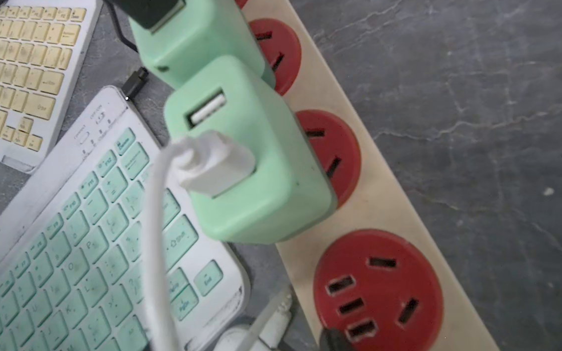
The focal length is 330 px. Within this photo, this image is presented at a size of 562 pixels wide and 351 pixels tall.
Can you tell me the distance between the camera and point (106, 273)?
171 millimetres

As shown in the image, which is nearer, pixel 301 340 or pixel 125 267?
pixel 301 340

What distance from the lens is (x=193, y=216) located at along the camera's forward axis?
0.526 feet

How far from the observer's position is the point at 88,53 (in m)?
0.214

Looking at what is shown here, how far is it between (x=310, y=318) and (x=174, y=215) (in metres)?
0.085

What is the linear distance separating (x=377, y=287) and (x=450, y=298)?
19 millimetres

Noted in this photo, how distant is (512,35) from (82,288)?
0.742 ft

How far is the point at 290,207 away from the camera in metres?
0.078

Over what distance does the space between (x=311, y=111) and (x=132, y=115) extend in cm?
11.6

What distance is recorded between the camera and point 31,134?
0.214m

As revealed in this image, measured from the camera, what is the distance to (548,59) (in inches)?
5.06

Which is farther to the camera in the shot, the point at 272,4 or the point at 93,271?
the point at 93,271

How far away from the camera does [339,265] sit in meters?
0.110

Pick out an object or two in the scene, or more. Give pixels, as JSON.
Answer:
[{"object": "white cable", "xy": [153, 252]}]

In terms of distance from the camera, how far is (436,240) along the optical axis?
130 millimetres

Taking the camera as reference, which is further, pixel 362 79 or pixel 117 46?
pixel 117 46

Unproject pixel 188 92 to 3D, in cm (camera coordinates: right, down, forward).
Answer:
(-2.4, -2.0, 8.3)

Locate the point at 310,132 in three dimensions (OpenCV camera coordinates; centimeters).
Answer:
(1.0, -1.5, 12.1)
